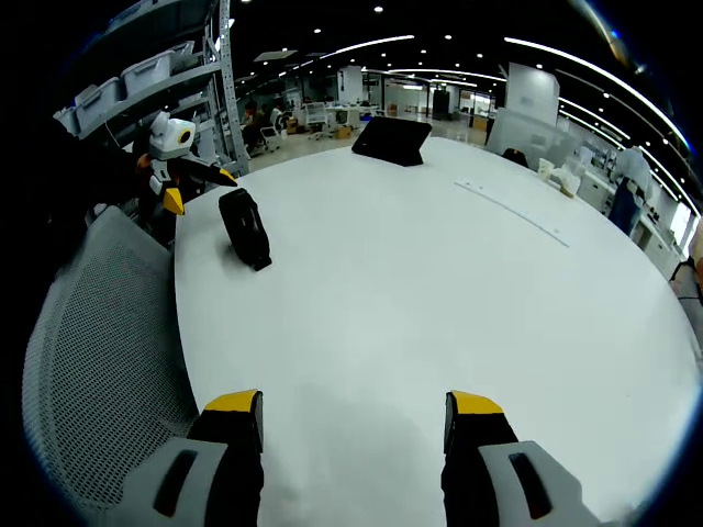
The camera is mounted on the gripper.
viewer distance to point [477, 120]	12.7ft
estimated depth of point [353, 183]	1.5ft
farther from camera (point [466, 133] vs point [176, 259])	point [466, 133]
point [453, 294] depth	0.8ft
